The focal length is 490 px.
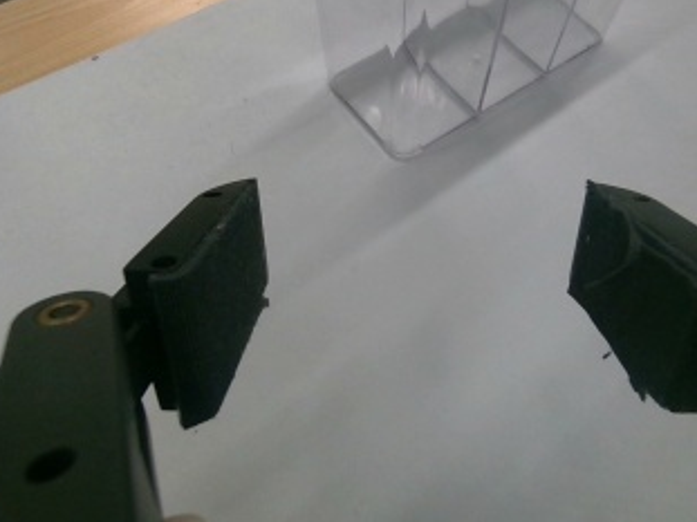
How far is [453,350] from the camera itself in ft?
0.56

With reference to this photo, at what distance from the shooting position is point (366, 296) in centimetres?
18.0

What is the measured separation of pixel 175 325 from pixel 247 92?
0.17 meters

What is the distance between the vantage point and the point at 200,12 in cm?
25.6

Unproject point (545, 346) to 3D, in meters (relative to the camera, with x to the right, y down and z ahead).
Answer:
(0.070, 0.030, 0.167)

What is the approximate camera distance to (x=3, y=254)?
19.9cm

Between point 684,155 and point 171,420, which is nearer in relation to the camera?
point 171,420

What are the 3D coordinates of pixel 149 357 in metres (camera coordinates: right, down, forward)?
(-0.032, 0.016, 0.082)

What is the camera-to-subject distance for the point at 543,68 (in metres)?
0.22

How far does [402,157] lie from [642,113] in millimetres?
111

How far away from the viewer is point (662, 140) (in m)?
0.20

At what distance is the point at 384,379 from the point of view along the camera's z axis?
0.548 ft

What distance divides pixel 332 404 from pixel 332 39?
14.8cm

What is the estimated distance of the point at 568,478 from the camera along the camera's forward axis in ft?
0.49

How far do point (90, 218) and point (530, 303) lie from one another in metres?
0.17

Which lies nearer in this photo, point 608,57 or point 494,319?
point 494,319

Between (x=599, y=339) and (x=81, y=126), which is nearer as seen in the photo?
(x=599, y=339)
